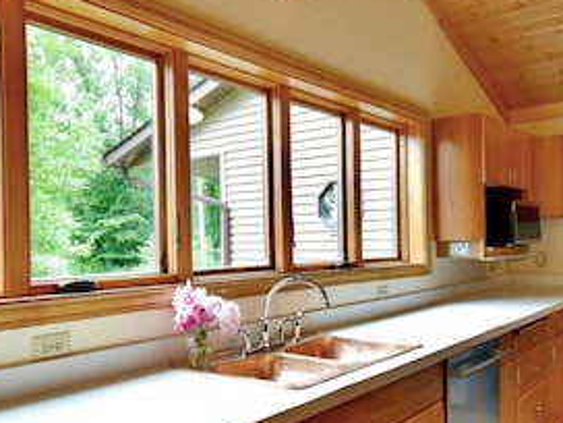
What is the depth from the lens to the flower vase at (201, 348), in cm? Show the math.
Opposite edges: (201, 327), (201, 369)
Actual span across the view ≈ 14.4 cm
Span in the image = 369 - 327 = 42 px
Focal length ≈ 550 px
Distance from the camera = focal length × actual span / span in the image = 550 × 14.4 / 42 = 188.6 cm
